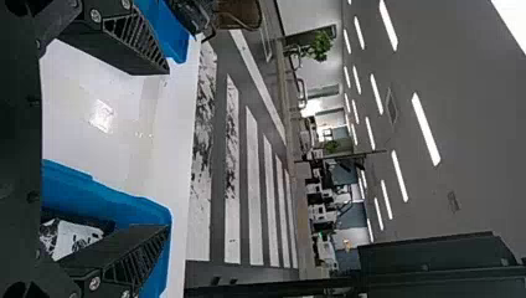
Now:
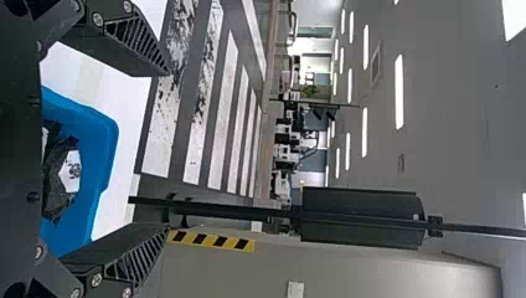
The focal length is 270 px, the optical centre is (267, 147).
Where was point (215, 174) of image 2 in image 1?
[255, 249]
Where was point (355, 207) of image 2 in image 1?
[426, 261]
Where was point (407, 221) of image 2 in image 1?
[496, 269]
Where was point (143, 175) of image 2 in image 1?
[186, 262]
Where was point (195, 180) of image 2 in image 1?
[237, 259]
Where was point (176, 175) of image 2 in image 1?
[218, 257]
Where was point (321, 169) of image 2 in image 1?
[363, 223]
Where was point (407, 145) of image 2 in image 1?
[453, 180]
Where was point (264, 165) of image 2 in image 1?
[303, 230]
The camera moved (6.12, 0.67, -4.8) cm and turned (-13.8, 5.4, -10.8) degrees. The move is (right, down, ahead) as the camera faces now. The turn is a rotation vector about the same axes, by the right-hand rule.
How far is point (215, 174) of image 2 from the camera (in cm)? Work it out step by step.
Same point in image 1: (255, 249)
Lens distortion: small
Without the rotation = (255, 249) rotated by (13.8, -5.4, 10.8) degrees = (219, 175)
Disparity in x = 219 - 215 = 4 px, too small to triangulate
Depth by eye ≈ 364.9 cm
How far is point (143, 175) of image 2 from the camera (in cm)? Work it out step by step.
Same point in image 1: (186, 262)
Lens distortion: small
Without the rotation = (186, 262) rotated by (13.8, -5.4, 10.8) degrees = (150, 175)
Disparity in x = 150 - 143 = 7 px, too small to triangulate
Depth by eye ≈ 199.7 cm
